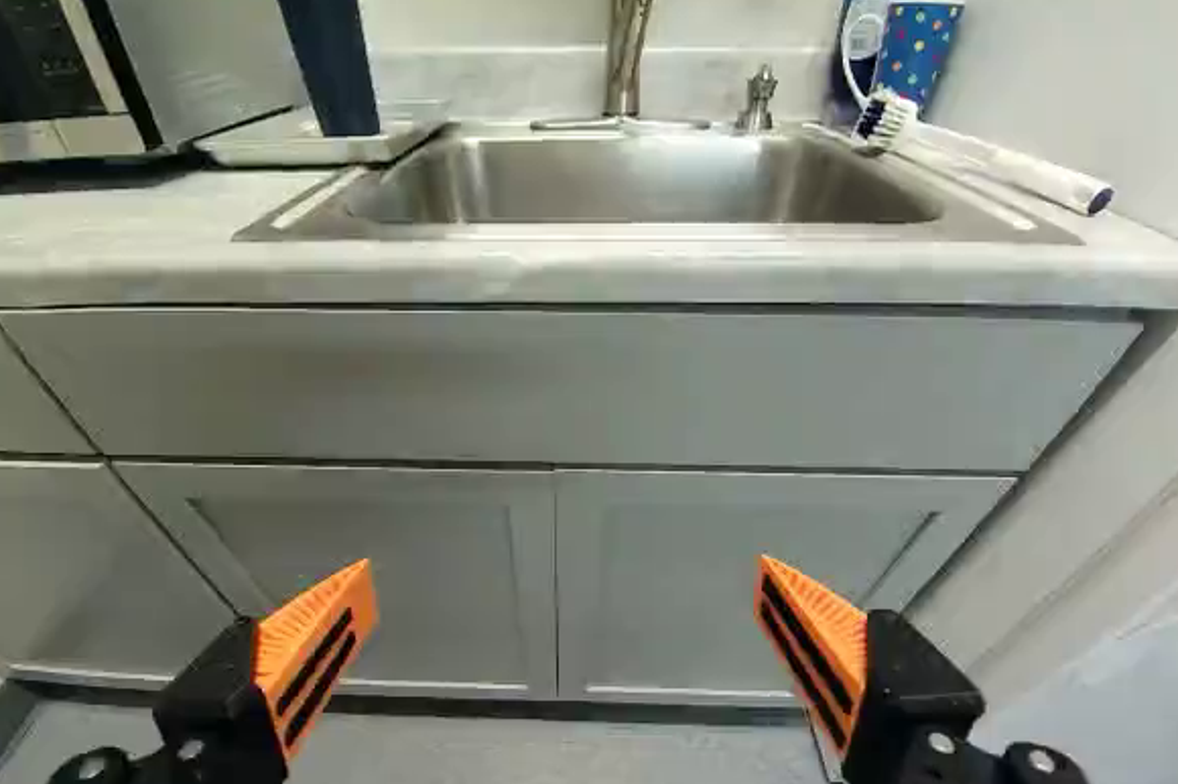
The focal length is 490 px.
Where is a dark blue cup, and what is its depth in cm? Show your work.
Location: (325, 51)
Edges: (297, 56), (365, 44)
Span in pixels = √((365 - 297)² + (56 - 44)²) = 69 px
Physical span ≈ 7.5 cm
Distance from the camera = focal length · physical span / span in pixels = 490 · 7.5 / 69 = 53.3 cm
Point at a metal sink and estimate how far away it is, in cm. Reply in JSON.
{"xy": [638, 179], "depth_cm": 72.4}
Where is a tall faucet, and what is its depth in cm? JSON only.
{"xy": [630, 31], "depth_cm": 63.7}
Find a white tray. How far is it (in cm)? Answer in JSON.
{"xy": [305, 145], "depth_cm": 53.4}
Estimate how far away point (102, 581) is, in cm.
66.5
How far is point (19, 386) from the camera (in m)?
0.433
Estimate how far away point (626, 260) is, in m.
0.350
